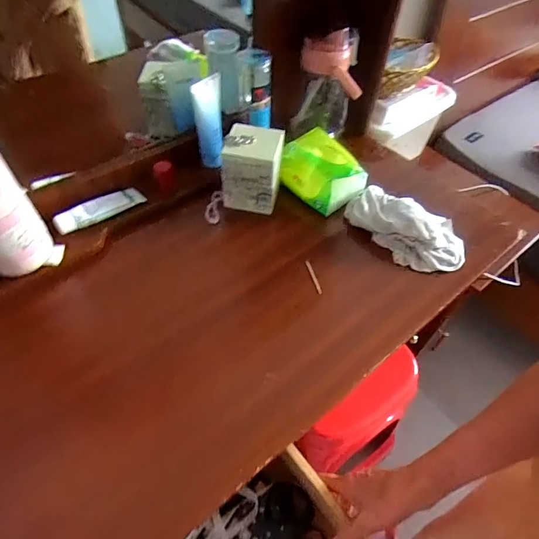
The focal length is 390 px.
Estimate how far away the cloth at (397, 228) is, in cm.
60.5
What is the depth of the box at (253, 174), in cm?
62.9
